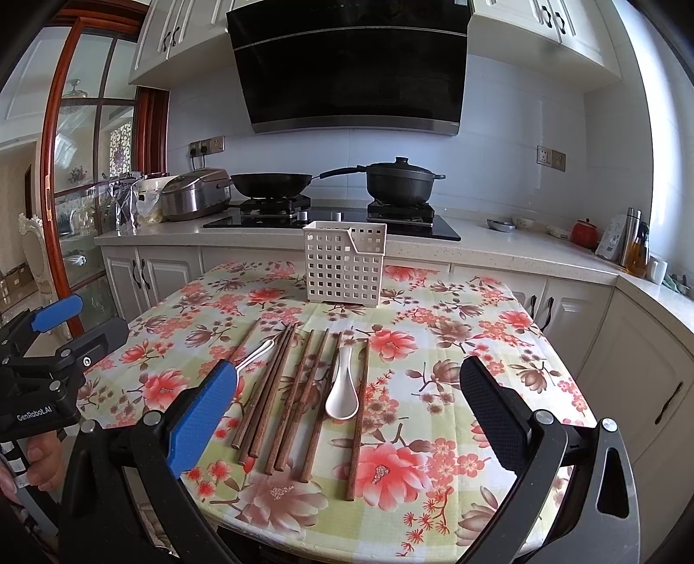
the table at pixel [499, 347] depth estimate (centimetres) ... 38.7
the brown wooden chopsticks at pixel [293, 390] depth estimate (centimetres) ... 30.2
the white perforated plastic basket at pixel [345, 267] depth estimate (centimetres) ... 48.8
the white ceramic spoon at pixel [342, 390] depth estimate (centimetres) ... 30.6
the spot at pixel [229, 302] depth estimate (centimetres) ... 51.8
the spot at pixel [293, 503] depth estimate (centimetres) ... 17.4
